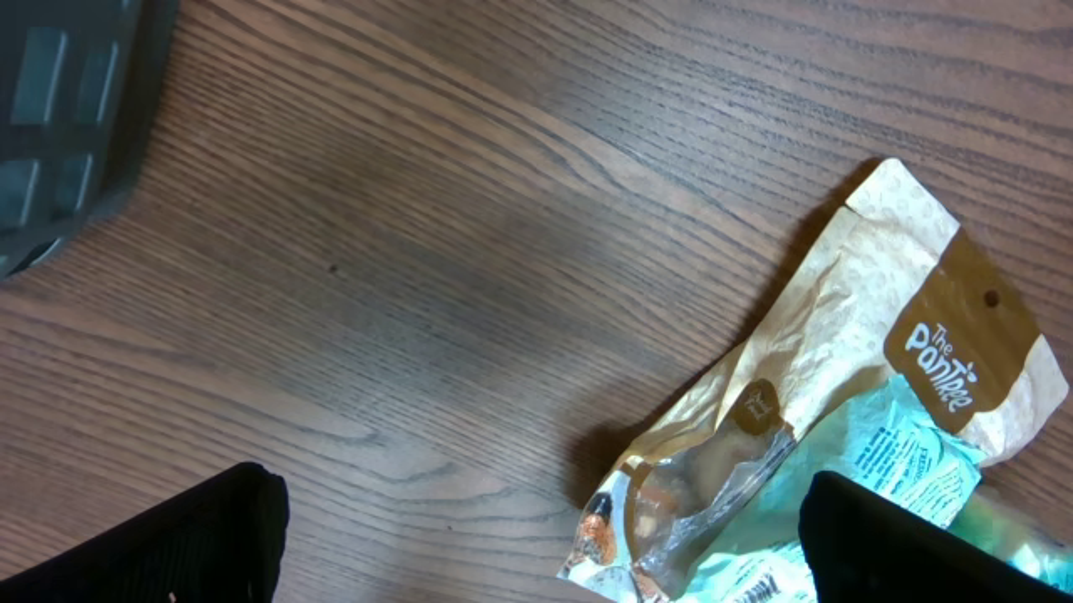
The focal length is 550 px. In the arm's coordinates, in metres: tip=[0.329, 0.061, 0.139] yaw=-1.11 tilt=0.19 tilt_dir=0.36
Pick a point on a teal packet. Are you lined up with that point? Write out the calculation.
Teal packet: pixel (877, 443)
Going straight down, the gripper lands at: (529, 293)
Gap right in the image ≈ 0.128 m
Gap up in the image ≈ -0.043 m
Image right, in the arm's axes = (cos(yaw), sin(yaw)) = (cos(-1.11), sin(-1.11)) = (0.445, -0.896)
Image up, in the arm's axes = (-sin(yaw), cos(yaw)) = (0.896, 0.445)
Move = gap right × image right + gap up × image up = 0.128 × (0.445, -0.896) + (-0.043) × (0.896, 0.445) = (0.018, -0.134) m
Target = tip + move = (0.329, 0.061) + (0.018, -0.134) = (0.347, -0.073) m
Length of the move = √(0.018² + (-0.134)²) = 0.135 m
Lined up (within 0.02 m)? 0.135 ≥ 0.02, so no
